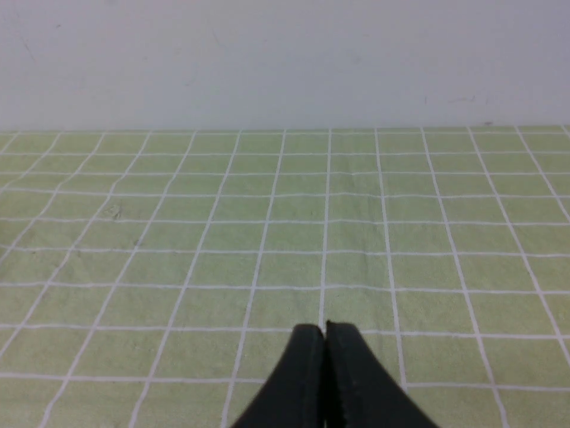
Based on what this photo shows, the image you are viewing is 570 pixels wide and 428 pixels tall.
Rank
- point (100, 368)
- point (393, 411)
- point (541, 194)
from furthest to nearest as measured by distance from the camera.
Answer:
point (541, 194) > point (100, 368) > point (393, 411)

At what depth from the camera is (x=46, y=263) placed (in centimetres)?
43.0

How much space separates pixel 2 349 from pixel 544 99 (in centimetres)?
55.3

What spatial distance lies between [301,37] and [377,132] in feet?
0.44

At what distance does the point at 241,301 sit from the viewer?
0.38m

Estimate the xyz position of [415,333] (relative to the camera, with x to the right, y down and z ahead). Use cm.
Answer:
(8.6, 7.9, 35.1)

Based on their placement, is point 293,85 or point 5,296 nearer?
point 5,296

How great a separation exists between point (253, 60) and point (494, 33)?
245 millimetres

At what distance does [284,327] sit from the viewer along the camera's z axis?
1.180 feet

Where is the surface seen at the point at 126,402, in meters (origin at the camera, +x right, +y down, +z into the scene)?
(-0.092, 0.109, 0.316)

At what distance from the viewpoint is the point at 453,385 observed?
0.32 meters

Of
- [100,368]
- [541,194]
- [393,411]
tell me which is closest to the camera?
[393,411]

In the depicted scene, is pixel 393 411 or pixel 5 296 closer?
pixel 393 411

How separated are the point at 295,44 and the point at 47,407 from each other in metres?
0.40

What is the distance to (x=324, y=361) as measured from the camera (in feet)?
0.32

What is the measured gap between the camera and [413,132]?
1.961 ft

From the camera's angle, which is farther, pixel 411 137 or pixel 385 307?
pixel 411 137

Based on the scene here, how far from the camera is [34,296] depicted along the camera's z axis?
39.8 centimetres

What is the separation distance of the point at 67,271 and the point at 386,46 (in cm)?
36.9

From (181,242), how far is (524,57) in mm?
392

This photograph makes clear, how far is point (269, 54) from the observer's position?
1.854 feet

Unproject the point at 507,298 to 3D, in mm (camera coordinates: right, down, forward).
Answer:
(157, 60, 374)

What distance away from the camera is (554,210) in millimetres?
460
